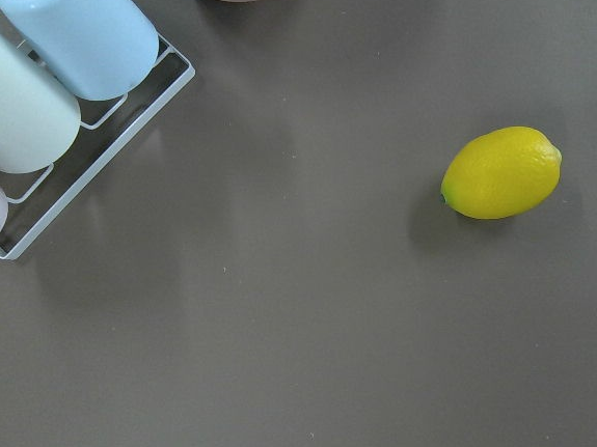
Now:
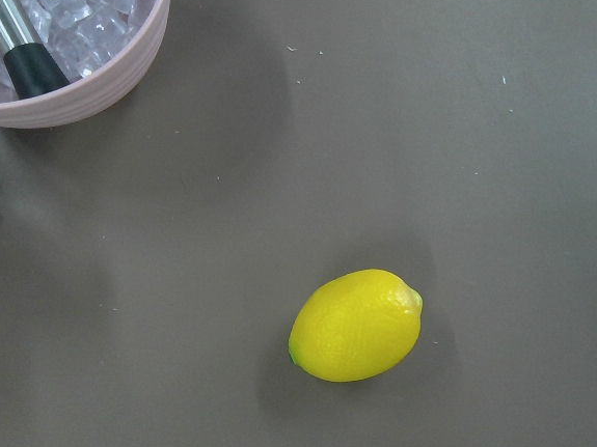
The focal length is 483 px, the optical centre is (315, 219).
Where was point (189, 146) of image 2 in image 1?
[353, 25]
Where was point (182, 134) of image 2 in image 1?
[347, 14]
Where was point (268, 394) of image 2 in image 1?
[417, 232]
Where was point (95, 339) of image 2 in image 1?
[278, 179]
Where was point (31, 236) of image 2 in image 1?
[227, 96]
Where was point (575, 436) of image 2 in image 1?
out of view
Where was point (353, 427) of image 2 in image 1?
[488, 264]
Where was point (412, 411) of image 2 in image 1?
[541, 255]
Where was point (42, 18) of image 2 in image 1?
out of view
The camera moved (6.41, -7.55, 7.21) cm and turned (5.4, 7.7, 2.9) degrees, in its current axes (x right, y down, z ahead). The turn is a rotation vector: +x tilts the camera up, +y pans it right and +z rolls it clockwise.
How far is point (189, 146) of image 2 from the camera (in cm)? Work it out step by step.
In image 1: (353, 25)
Lens distortion: small
Corrected for the turn = (353, 25) rotated by (-5.4, -7.7, -2.9) degrees = (279, 76)
Disparity in x = 279 - 189 = 90 px
Pixels from centre = 279 - 315 = -36 px
Depth = (focal length · move right - pixels from centre · move ahead) / disparity = (483 · 6.41 - (-36) · 7.21) / 90 = (3096.03 - (-259.56)) / 90 = 3355.59 / 90 = 37.3 cm
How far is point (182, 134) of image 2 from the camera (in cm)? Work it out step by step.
In image 1: (347, 14)
Lens distortion: small
Corrected for the turn = (347, 14) rotated by (-5.4, -7.7, -2.9) degrees = (273, 66)
Disparity in x = 273 - 182 = 91 px
Pixels from centre = 273 - 315 = -42 px
Depth = (focal length · move right - pixels from centre · move ahead) / disparity = (483 · 6.41 - (-42) · 7.21) / 91 = (3096.03 - (-302.82)) / 91 = 3398.85 / 91 = 37.4 cm
